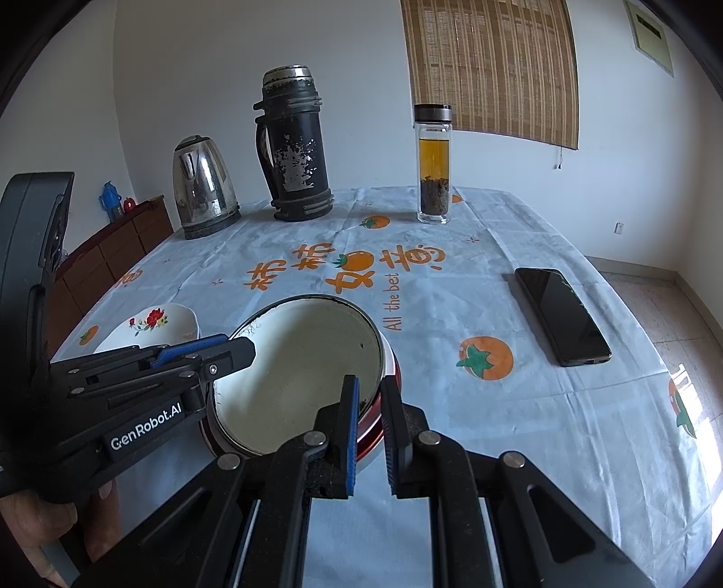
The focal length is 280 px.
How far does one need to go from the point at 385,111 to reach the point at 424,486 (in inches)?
72.81

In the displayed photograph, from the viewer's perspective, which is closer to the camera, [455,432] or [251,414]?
[251,414]

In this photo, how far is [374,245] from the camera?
0.42 m

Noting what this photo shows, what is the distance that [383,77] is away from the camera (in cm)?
124.2

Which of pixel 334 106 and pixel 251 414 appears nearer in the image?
pixel 251 414

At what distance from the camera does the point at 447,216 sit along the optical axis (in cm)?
48.4

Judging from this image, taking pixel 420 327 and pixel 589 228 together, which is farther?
pixel 589 228

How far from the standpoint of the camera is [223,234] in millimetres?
559

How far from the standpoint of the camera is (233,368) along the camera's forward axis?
0.14m

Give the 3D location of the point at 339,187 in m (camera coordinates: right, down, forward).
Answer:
(-0.168, -0.842, 1.755)

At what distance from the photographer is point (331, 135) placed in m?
1.53

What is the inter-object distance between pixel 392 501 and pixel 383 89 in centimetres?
187.2

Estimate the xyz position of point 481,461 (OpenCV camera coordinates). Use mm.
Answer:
(36, 46, 71)

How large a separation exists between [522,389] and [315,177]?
510 millimetres

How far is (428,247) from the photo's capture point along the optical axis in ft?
1.32

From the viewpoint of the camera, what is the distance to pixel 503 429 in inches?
6.99

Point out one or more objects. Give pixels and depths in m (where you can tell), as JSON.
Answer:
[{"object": "white flowered plate", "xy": [153, 325], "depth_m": 0.259}, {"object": "cream enamel bowl", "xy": [293, 362], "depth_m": 0.184}, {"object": "red bowl", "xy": [392, 371]}]

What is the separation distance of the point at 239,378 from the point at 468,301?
245mm
